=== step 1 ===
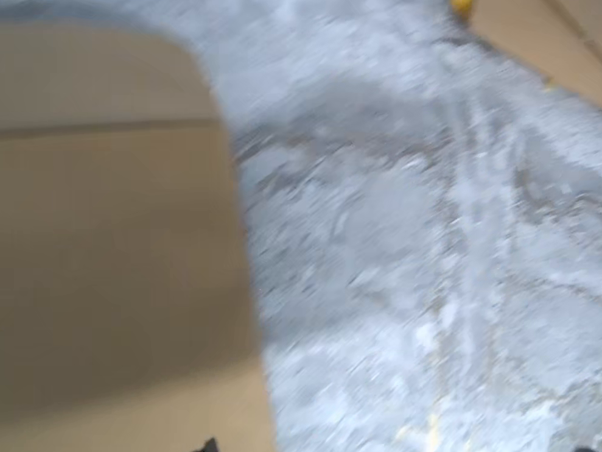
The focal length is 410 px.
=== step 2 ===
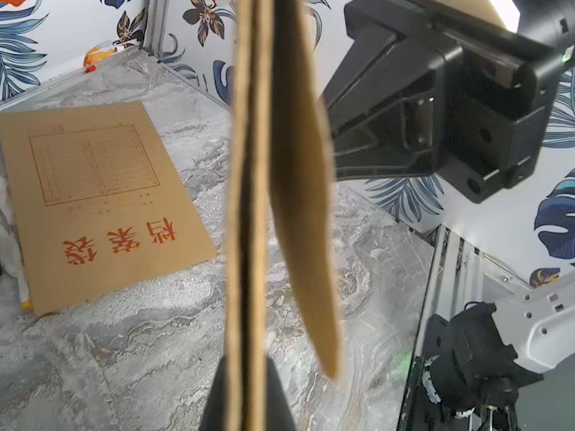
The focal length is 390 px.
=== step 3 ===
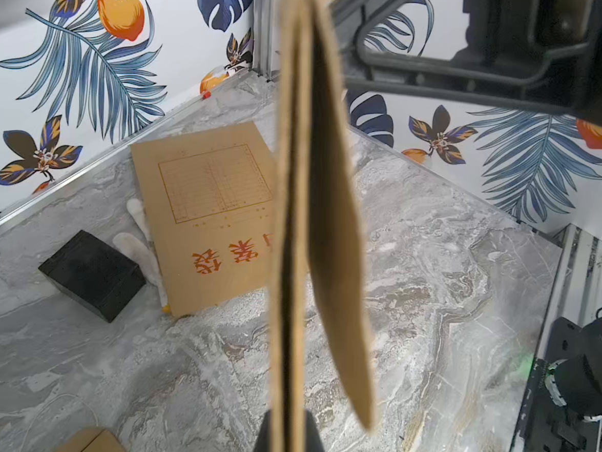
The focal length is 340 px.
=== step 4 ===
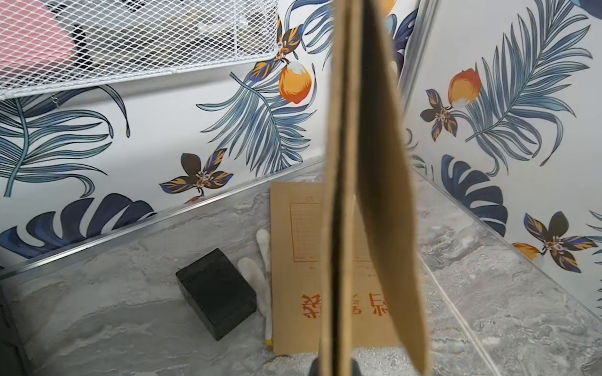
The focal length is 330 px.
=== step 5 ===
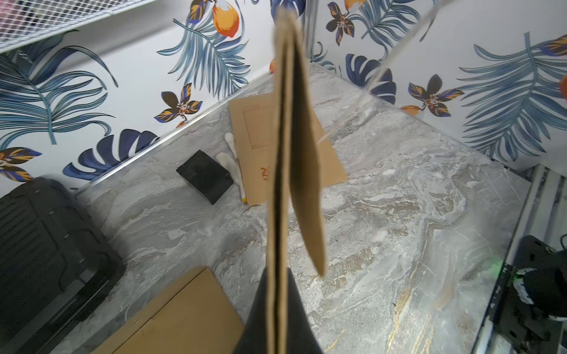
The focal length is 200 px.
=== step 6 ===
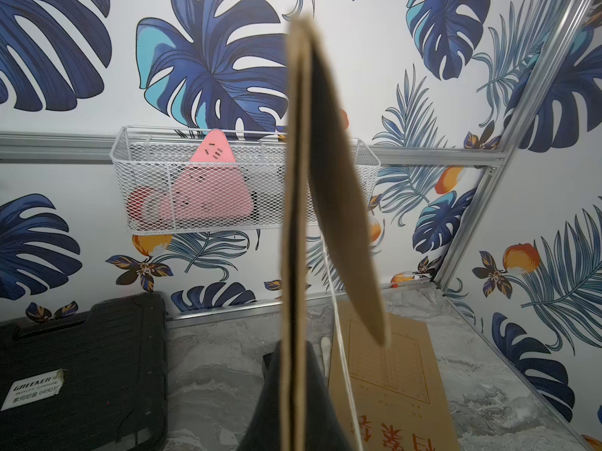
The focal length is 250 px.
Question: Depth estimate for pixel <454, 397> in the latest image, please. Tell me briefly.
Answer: I'd estimate 548 millimeters.

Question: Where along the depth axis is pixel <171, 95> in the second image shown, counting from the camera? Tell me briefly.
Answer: Looks like 742 millimeters.

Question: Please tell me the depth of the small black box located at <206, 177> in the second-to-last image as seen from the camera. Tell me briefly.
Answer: The depth is 429 millimeters.

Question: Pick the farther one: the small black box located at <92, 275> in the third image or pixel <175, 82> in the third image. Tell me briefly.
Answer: It's pixel <175, 82> in the third image.

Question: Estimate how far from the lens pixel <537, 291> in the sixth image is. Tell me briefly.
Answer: Roughly 622 millimeters.

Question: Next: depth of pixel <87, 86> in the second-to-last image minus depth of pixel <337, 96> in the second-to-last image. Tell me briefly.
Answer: -243 millimeters, approximately.

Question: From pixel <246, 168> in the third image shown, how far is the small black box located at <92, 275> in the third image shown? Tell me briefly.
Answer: 295 millimeters or so.

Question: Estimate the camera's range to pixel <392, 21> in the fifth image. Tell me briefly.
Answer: Depth: 543 millimeters.

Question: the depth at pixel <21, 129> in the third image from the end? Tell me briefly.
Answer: I'd say 445 millimeters.

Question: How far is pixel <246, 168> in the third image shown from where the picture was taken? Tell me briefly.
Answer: Close to 613 millimeters.

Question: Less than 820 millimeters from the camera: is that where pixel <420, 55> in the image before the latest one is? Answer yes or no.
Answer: yes

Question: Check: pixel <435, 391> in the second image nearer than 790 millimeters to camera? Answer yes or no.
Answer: yes

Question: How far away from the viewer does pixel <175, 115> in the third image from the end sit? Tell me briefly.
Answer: Around 530 millimeters.

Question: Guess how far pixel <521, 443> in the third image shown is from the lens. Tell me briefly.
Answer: Approximately 419 millimeters.

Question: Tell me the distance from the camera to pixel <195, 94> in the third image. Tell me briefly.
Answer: About 721 millimeters.

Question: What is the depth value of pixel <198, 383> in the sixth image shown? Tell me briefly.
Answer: About 490 millimeters.

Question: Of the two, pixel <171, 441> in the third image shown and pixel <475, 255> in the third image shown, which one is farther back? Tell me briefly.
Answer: That would be pixel <475, 255> in the third image shown.

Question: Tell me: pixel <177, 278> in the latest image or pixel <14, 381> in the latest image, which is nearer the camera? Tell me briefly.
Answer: I'd say pixel <14, 381> in the latest image.

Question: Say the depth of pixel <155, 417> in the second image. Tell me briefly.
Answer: Roughly 430 millimeters.

